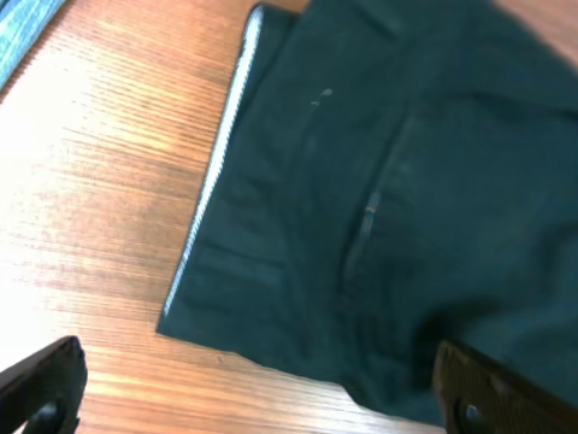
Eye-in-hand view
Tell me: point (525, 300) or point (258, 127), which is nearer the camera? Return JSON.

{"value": "point (258, 127)"}

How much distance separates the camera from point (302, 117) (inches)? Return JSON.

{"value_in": 9.3}

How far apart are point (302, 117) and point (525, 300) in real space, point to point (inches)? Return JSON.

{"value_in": 8.6}

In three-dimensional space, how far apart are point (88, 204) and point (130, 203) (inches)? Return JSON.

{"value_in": 0.9}

